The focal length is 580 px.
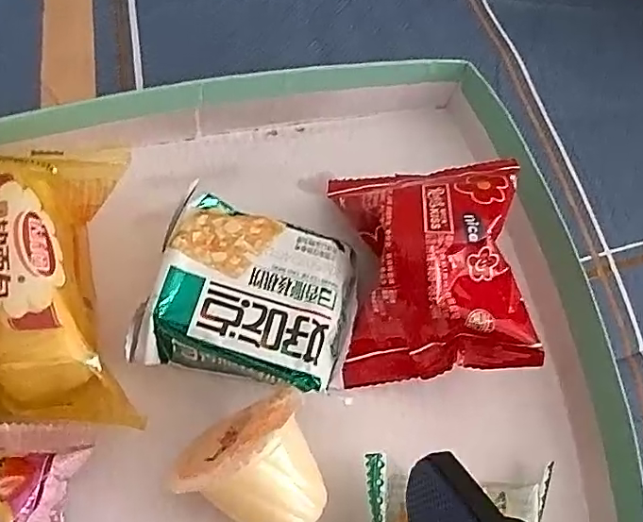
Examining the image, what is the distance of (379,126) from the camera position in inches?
9.97

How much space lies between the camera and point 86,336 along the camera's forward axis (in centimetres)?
15.7

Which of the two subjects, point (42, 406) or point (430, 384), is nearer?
point (42, 406)

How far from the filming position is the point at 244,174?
0.755ft

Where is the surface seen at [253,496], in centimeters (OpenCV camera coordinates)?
(-1.6, 6.5, 15.0)

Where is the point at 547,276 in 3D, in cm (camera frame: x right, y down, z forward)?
(9.3, 0.5, 22.4)

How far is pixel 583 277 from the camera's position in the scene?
0.682 feet

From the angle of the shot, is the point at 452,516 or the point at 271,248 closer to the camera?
the point at 452,516

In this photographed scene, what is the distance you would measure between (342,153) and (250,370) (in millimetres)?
108

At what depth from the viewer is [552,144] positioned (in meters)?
0.273

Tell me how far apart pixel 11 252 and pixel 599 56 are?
1.110ft

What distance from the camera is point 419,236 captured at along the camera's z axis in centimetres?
18.1

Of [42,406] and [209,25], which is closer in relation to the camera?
[42,406]

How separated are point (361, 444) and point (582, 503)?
0.098 m

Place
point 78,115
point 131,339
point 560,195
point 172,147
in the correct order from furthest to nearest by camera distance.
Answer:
point 560,195 > point 172,147 > point 78,115 > point 131,339

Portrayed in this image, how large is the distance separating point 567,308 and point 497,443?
0.191 ft

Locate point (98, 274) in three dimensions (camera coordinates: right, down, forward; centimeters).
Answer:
(-8.1, 0.5, 20.1)

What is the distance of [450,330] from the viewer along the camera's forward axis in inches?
7.23

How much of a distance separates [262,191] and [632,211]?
0.190 metres

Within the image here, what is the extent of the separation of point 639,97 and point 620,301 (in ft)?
0.478

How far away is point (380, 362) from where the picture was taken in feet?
0.632

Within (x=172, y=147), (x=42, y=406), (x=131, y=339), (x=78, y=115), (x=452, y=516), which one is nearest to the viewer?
(x=452, y=516)

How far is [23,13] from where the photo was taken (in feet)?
0.815
